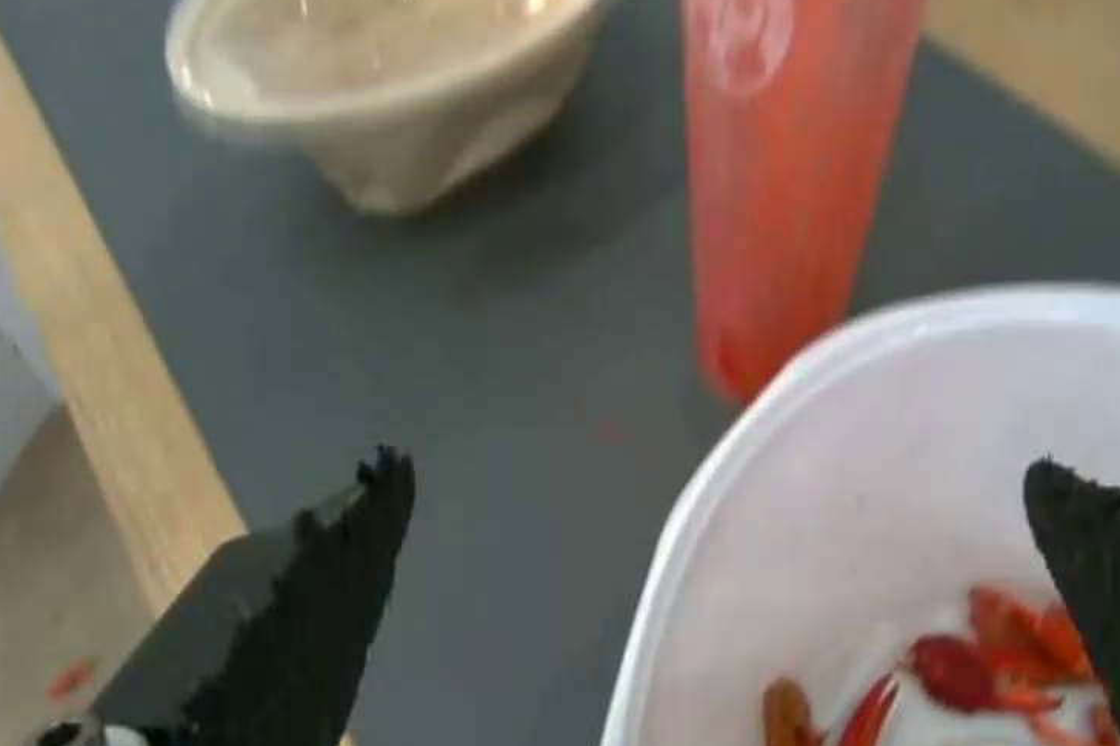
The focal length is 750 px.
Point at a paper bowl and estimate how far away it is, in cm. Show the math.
Pixel: (400, 119)
Edge pixels: (170, 71), (580, 71)
Span in pixels = 580 - 170 = 410 px
Real span ≈ 16.6 cm
Depth = focal length * real span / span in pixels = 750 * 16.6 / 410 = 30.4 cm
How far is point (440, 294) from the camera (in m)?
0.327
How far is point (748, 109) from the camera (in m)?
0.206
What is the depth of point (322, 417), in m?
0.301
